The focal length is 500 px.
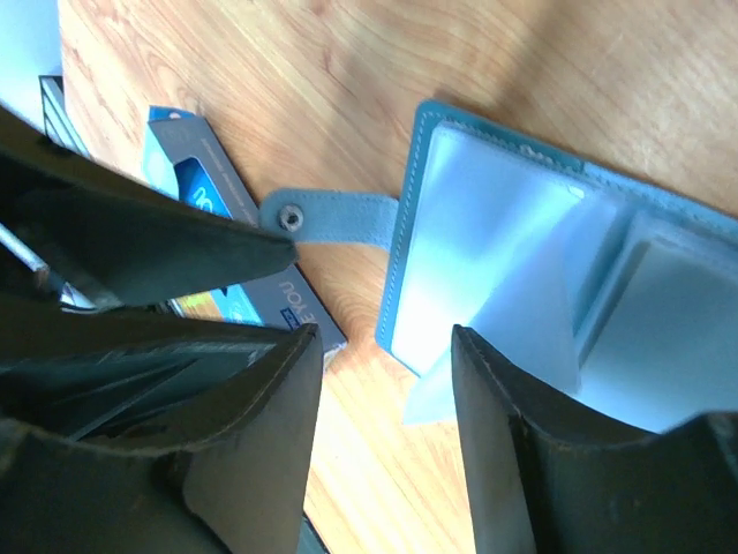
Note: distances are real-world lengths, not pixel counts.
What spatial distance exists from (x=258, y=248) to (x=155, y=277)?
0.037 meters

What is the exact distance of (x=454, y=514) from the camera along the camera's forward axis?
21.4 centimetres

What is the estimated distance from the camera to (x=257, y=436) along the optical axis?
8.0 centimetres

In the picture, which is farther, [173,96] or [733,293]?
[173,96]

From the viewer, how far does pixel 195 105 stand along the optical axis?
29.1 cm

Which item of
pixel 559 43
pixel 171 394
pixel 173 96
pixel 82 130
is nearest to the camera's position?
pixel 559 43

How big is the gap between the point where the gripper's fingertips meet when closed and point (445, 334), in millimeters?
39

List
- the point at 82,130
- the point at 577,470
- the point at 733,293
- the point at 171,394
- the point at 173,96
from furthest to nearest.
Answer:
1. the point at 82,130
2. the point at 173,96
3. the point at 171,394
4. the point at 733,293
5. the point at 577,470

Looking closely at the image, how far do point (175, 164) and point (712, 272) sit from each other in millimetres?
242

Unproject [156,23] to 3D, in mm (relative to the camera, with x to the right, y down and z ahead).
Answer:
(-128, -153, 300)

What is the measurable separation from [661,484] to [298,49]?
0.209 m

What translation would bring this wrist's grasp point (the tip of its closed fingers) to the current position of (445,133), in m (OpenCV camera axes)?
(0.024, -0.062, 0.003)

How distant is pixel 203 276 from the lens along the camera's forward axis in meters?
0.179

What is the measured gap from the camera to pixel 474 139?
0.146 metres

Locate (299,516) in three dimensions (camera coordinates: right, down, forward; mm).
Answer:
(-16, 55, 115)

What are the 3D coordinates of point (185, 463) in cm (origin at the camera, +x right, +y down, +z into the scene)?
(-1.9, 2.0, 5.3)

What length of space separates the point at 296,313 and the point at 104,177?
0.109 meters

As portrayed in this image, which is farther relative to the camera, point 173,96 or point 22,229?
point 173,96

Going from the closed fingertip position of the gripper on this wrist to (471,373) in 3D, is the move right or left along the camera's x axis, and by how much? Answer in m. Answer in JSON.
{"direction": "right", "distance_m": 0.023}

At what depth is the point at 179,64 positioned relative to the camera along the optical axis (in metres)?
0.292

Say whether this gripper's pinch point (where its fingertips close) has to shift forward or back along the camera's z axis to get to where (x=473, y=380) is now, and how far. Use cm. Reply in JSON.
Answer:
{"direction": "back", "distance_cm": 4.0}

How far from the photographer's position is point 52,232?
150 mm

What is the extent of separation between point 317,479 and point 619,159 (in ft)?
0.841

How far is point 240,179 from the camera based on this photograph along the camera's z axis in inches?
10.77

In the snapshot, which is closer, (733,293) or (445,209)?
(733,293)

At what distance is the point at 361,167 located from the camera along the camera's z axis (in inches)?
7.81
